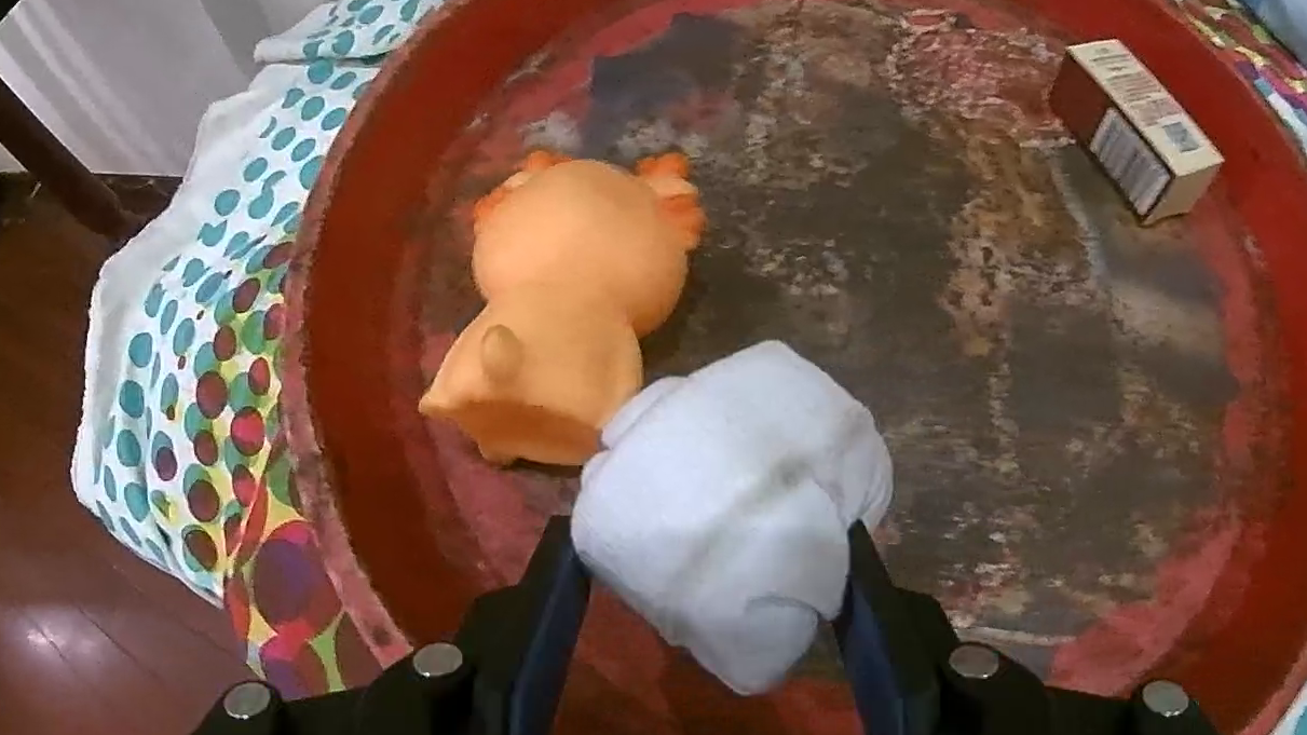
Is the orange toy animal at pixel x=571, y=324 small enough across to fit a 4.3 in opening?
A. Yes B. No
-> A
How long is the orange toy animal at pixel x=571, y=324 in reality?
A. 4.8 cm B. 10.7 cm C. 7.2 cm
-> C
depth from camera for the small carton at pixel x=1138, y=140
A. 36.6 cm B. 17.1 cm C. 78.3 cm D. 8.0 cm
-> B
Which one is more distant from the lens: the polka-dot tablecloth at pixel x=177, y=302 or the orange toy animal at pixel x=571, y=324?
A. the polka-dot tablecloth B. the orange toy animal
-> A
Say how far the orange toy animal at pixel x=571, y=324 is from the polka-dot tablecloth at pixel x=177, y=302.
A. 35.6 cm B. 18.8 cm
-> A
